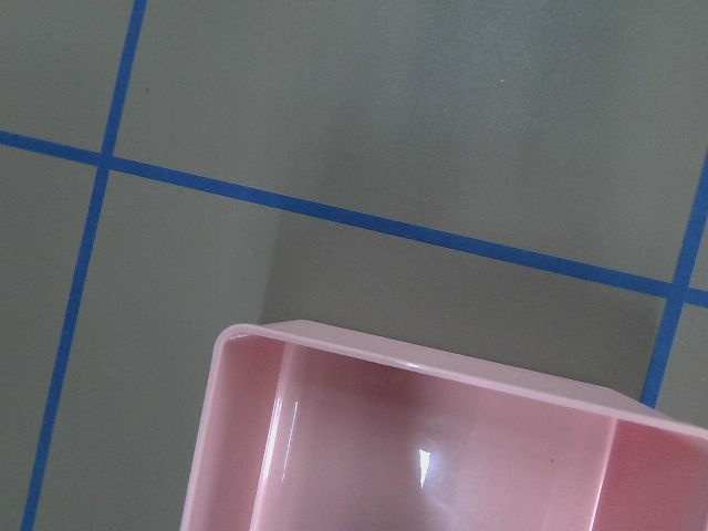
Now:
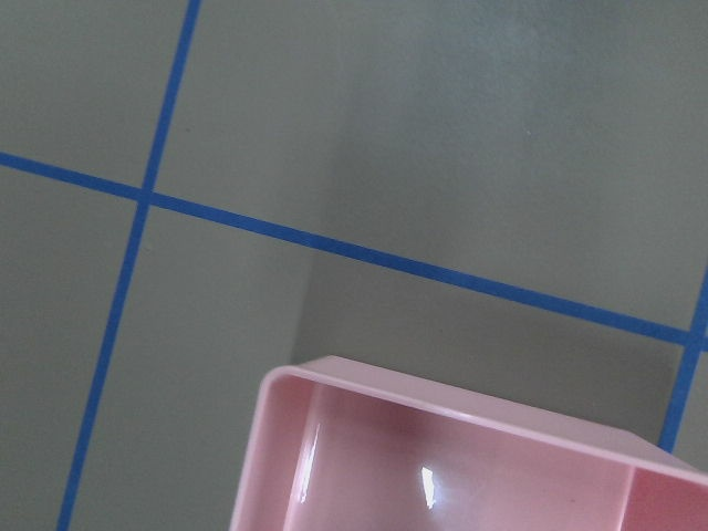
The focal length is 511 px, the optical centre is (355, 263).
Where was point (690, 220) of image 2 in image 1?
[671, 167]
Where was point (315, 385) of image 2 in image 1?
[285, 348]
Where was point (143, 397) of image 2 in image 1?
[110, 370]
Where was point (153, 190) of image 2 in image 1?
[113, 155]
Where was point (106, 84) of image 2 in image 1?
[59, 44]
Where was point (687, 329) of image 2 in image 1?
[670, 281]
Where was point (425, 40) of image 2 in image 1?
out of view
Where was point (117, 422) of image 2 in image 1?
[85, 396]
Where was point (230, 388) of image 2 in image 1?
[200, 358]
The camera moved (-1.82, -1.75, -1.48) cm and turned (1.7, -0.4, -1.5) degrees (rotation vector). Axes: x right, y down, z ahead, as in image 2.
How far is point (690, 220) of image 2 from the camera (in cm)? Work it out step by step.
Same point in image 1: (671, 167)
Lens distortion: small
Corrected for the turn = (671, 167) rotated by (-1.7, 0.4, 1.5) degrees = (677, 191)
Disparity in y = 191 − 220 = -29 px
Pixels from centre = 191 − 263 = -72 px
Depth = (focal length × move down − pixels from centre × move ahead) / disparity = (511 × (-1.75) − (-72) × (-1.48)) / (-29) = (-894.25 − 106.56) / (-29) = -1000.81 / (-29) = 34.5 cm
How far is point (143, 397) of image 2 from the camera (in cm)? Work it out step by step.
Same point in image 1: (110, 370)
Lens distortion: small
Corrected for the turn = (110, 370) rotated by (-1.7, 0.4, 1.5) degrees = (110, 379)
Disparity in x = 110 − 143 = -33 px
Pixels from centre = 110 − 355 = -245 px
Depth = (focal length × move right − pixels from centre × move ahead) / disparity = (511 × (-1.82) − (-245) × (-1.48)) / (-33) = (-930.02 − 362.6) / (-33) = -1292.62 / (-33) = 39.2 cm
